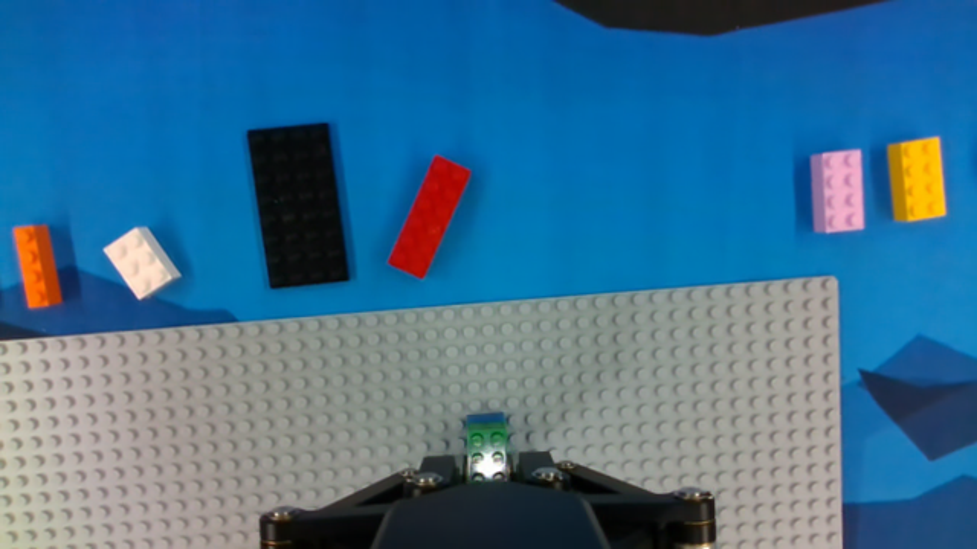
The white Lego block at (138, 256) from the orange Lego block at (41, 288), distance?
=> about 3.9 centimeters
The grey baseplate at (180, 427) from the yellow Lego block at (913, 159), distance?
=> about 31.8 centimeters
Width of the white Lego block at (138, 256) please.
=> about 1.8 centimeters
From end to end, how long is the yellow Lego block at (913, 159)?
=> about 3.1 centimeters
